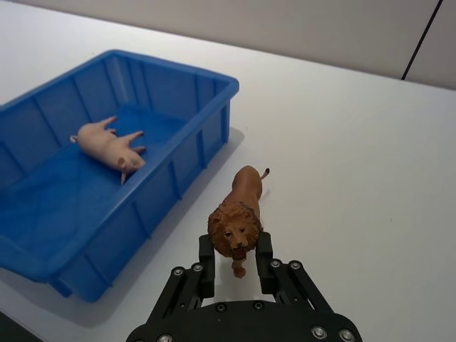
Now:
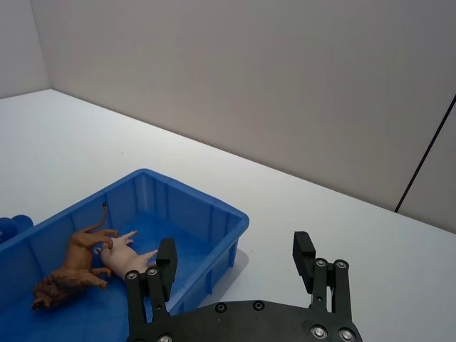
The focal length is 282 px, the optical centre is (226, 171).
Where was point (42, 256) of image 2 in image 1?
[12, 145]
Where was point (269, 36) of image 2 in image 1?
out of view
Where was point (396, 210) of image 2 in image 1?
[403, 77]
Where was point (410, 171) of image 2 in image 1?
[423, 24]
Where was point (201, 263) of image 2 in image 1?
[187, 124]
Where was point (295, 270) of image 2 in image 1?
[295, 140]
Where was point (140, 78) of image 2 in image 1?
out of view
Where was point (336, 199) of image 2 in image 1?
[337, 74]
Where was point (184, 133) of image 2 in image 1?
[162, 28]
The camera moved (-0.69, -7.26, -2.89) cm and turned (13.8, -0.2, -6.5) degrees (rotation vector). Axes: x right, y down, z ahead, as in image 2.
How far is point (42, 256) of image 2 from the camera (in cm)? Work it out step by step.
Match in image 1: (12, 145)
Lens distortion: small
Without the rotation = (12, 145) rotated by (-13.8, 0.2, 6.5) degrees = (15, 189)
Shift in y = 189 - 256 = -67 px
Pixels from centre = 189 - 171 = 18 px
Depth = (focal length * move down - pixels from centre * move ahead) / shift = (282 * (-7.26) - 18 * (-2.89)) / (-67) = (-2047.32 - (-52.02)) / (-67) = -1995.3 / (-67) = 29.8 cm
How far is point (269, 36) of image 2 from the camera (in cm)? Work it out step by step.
Match in image 1: out of view, so can't triangulate
Depth by eye ~ 46.3 cm
